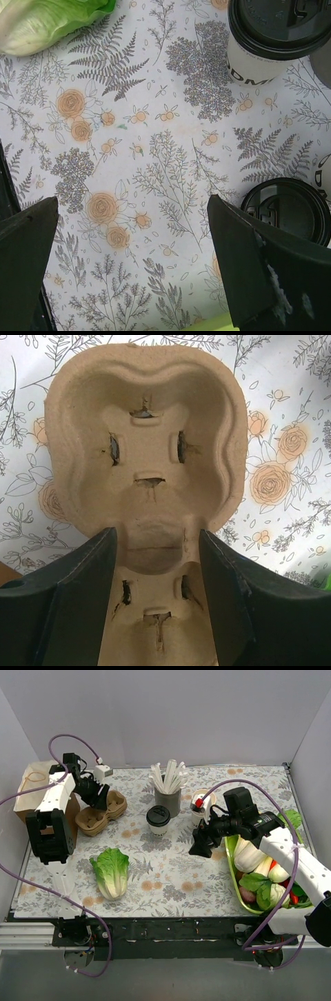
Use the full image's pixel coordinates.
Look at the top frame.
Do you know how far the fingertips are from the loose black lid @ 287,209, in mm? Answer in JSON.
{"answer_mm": 226}
